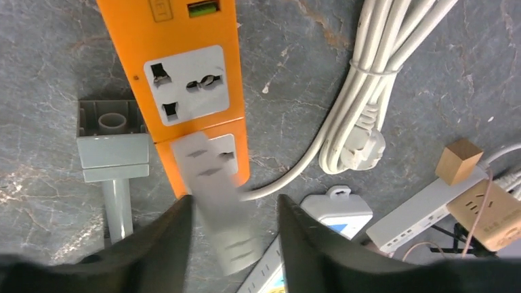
How far should the jaws open to grab the grey plug near (234, 237)? In cm, please. Format: JSON
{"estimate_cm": 2.0}
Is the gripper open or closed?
partly closed, around a whitish object
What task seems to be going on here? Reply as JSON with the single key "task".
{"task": "handling a whitish object over an orange power strip"}
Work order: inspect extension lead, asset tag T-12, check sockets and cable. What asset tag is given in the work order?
The asset tag in the work order is T-12.
Please, the length of the grey plug near (234, 237)? In cm, please. Format: JSON
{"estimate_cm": 6.8}
Between the thing near (112, 150) and the orange power strip near (177, 40), which is nearer the lens? Format: JSON
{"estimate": "orange power strip"}
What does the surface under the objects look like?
mottled grey with stains
